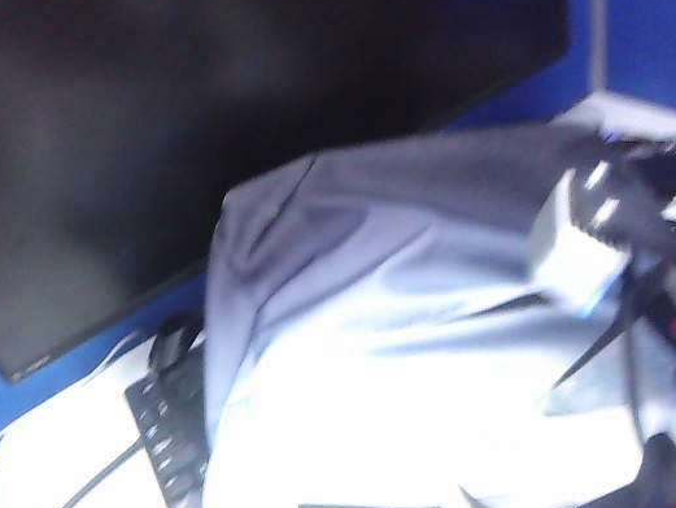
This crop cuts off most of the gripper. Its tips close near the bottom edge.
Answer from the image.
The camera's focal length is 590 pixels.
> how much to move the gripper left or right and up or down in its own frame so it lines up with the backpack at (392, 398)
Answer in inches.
right: 3.1 inches, down: 6.5 inches
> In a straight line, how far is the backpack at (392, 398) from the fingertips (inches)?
~10.7 inches
